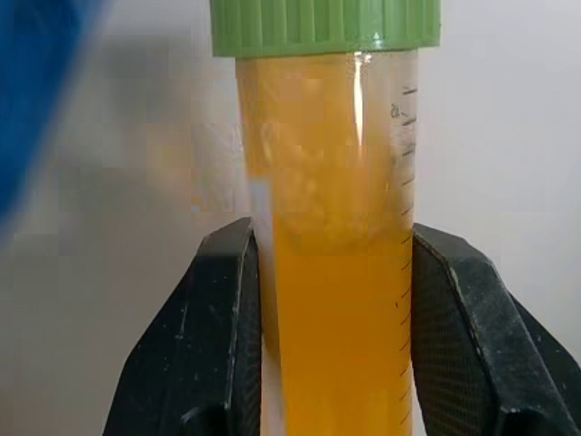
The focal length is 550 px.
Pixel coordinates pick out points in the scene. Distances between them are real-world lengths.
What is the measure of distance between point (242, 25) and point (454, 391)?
54 mm

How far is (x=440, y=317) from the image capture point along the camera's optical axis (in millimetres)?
76

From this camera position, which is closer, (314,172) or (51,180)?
(314,172)

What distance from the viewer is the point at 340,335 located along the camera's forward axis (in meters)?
0.083

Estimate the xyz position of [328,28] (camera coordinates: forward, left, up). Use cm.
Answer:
(6.8, -0.5, 2.4)

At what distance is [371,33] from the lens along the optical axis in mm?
69

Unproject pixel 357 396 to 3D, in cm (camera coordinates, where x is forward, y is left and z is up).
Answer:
(8.6, -1.0, -2.8)

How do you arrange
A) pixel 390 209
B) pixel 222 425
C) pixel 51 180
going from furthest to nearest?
pixel 51 180 > pixel 390 209 > pixel 222 425

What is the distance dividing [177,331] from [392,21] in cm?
4.8

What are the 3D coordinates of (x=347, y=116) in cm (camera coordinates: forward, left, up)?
(7.3, -0.8, 1.4)

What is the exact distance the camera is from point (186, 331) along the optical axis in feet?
0.218

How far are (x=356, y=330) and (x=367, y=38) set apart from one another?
0.042m

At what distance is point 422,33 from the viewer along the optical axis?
0.241ft

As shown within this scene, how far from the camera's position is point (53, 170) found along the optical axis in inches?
4.73

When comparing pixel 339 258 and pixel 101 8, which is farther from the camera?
pixel 101 8

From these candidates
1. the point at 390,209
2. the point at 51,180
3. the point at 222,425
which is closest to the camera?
the point at 222,425

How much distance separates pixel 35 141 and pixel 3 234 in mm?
22

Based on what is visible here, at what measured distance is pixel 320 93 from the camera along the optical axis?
0.072 m

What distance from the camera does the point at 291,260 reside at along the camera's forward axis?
3.16 inches

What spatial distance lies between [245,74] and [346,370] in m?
0.047

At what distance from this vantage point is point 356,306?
0.081 metres

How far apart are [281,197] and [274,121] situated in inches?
0.43

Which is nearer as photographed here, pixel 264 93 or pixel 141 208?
pixel 264 93
